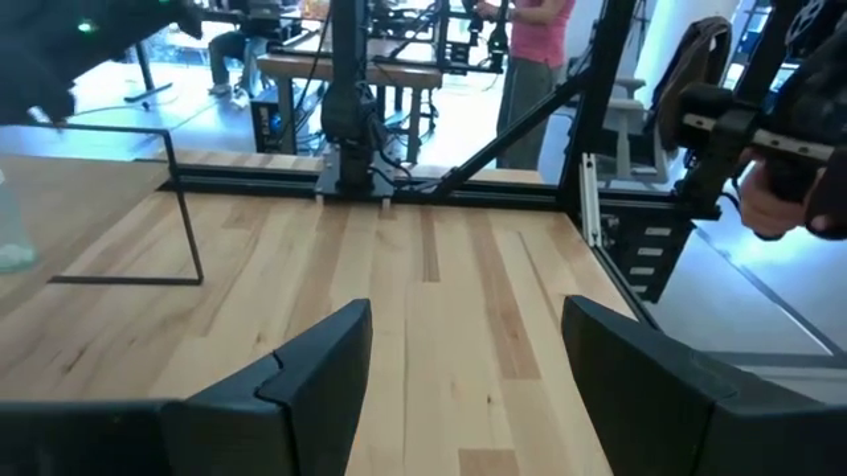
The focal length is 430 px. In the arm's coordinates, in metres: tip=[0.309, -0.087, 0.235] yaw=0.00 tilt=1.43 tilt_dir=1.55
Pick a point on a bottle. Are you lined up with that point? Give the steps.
Bottle: at (16, 245)
Spot straight below the gripper: below the image
Error right in the image ≈ -0.258 m
Error up in the image ≈ 0.143 m
Image right, in the arm's axes = (cos(yaw), sin(yaw)) = (cos(0.00), sin(0.00)) = (1.000, 0.000)
Image up, in the arm's axes = (-sin(yaw), cos(yaw)) = (0.000, 1.000)
Move = error right × image right + error up × image up = -0.258 × (1.000, 0.000) + 0.143 × (0.000, 1.000) = (-0.258, 0.143) m
Goal = tip + move = (0.309, -0.087) + (-0.258, 0.143) = (0.051, 0.056) m
Length of the move = √((-0.258)² + 0.143²) = 0.295 m
Lined up (within 0.02 m)? 0.295 ≥ 0.02, so no
